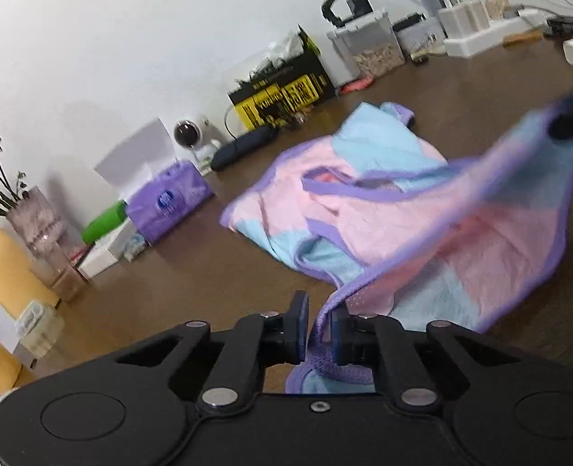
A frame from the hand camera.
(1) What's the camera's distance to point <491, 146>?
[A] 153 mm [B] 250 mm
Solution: [B]
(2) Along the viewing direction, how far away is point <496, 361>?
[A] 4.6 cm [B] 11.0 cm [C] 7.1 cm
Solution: [C]
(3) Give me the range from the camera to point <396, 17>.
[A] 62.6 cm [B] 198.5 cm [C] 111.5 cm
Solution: [A]
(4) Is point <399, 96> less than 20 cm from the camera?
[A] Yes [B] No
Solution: [B]
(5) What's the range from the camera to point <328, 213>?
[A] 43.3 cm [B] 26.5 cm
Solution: [B]
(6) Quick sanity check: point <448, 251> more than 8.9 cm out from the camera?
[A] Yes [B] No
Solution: [A]
